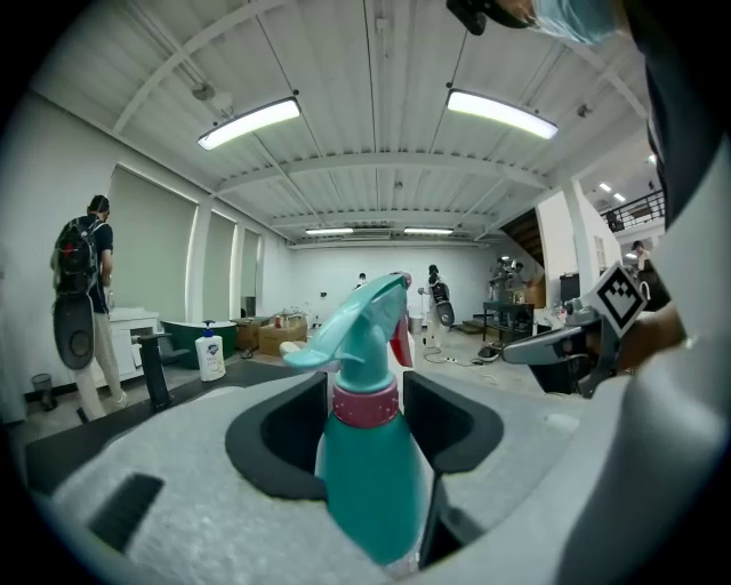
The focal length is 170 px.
Of pixel [262, 336] and pixel [396, 230], nearest the camera position is pixel [262, 336].
The camera sees pixel [279, 334] at a depth of 2.65 m.
The distance between the lens and pixel [313, 314] is 4.99 m.
Compared with pixel [466, 175], pixel [471, 346] is farther from the lens by 0.77 m.
The distance between the lens and pixel [347, 174] is 2.47 m.
Pixel [313, 314] lies at a distance from pixel [347, 174] of about 3.85 m.
The straight-line distance between pixel [396, 230] and pixel [279, 334] is 3.70 m.
